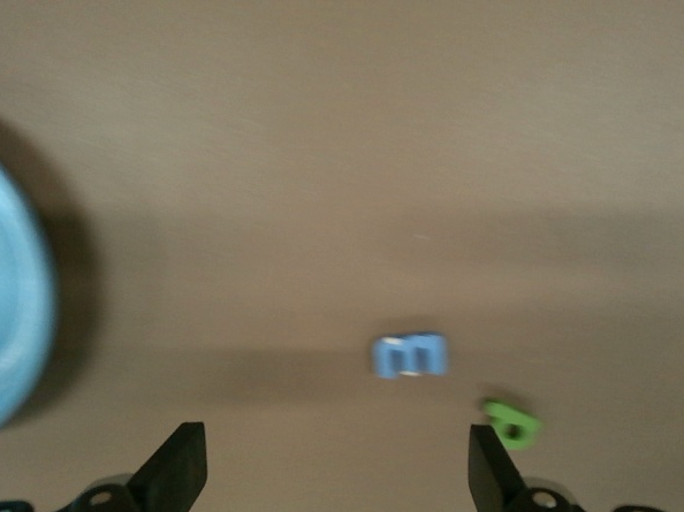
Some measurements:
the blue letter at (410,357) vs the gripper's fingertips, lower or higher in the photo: higher
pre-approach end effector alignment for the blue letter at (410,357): right by 4 cm and up by 1 cm
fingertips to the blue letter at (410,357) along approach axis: 9 cm
